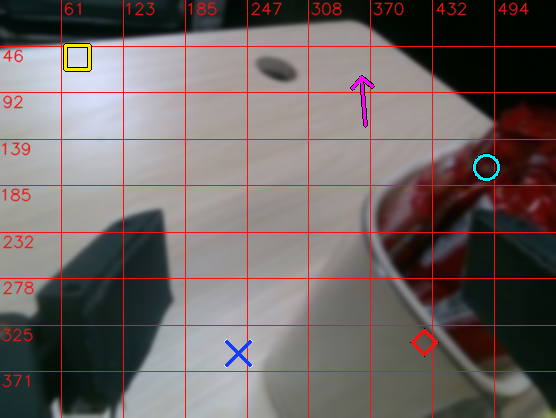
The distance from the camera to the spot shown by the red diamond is 118 mm.
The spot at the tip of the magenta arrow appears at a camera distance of 511 mm.
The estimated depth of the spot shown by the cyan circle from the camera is 174 mm.
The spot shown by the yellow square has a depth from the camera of 364 mm.
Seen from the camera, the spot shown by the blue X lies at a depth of 233 mm.
